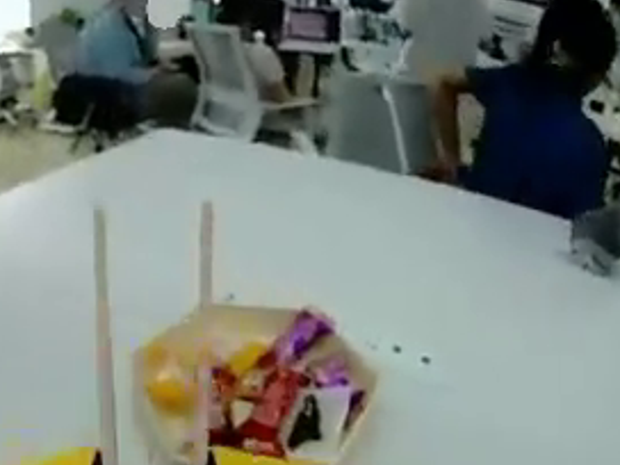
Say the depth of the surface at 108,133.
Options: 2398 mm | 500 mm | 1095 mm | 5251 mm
2398 mm
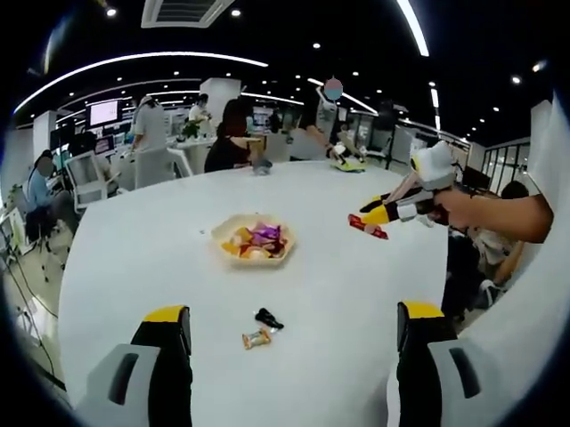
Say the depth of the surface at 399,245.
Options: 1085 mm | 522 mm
522 mm
